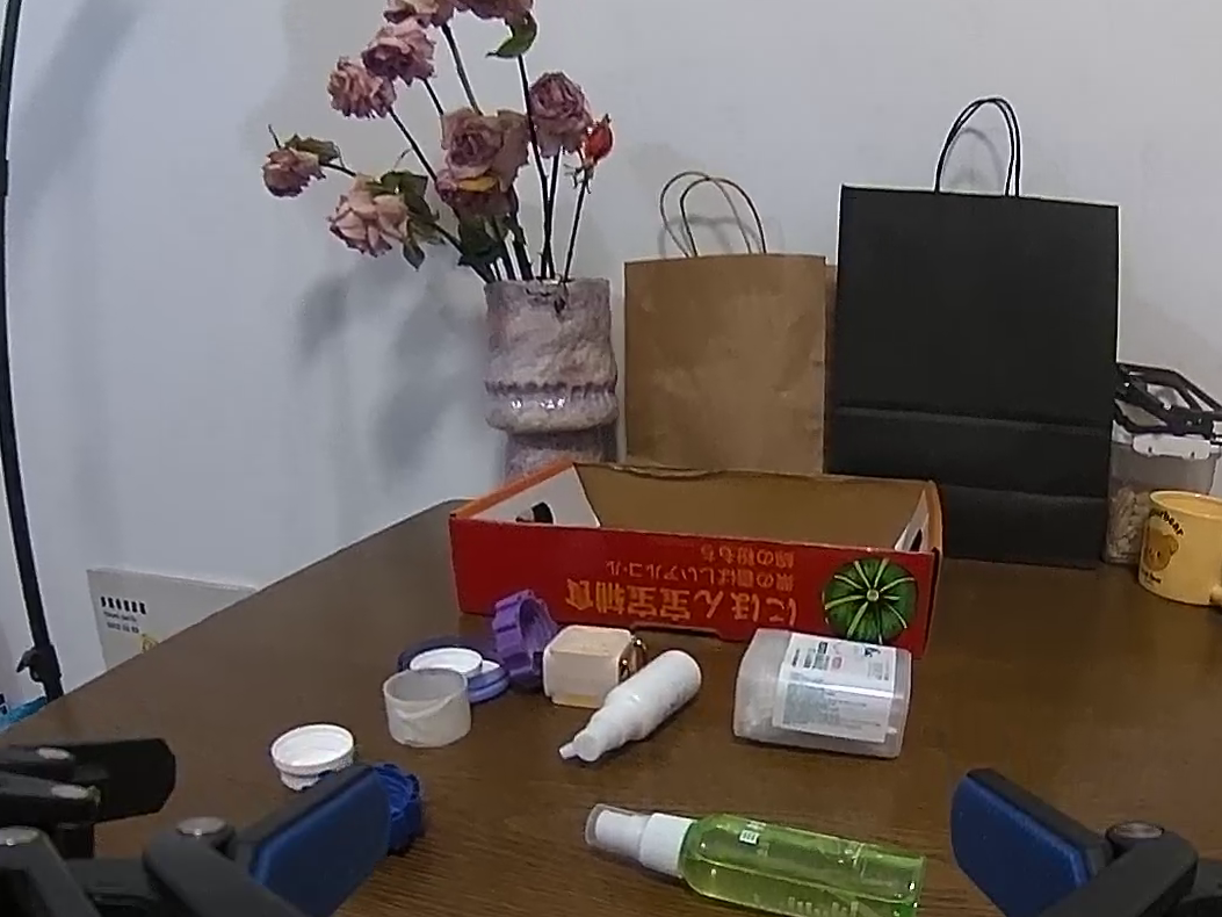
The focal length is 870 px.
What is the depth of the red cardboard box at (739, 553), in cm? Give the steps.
Actual span ≈ 32.7 cm
Edge pixels: (451, 532), (937, 569)
Span in the image = √((937 - 451)² + (569 - 532)²) = 487 px
Depth = focal length × actual span / span in the image = 870 × 32.7 / 487 = 58.4 cm
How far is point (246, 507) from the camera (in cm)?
110.5
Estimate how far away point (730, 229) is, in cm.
83.8
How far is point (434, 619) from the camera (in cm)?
60.1
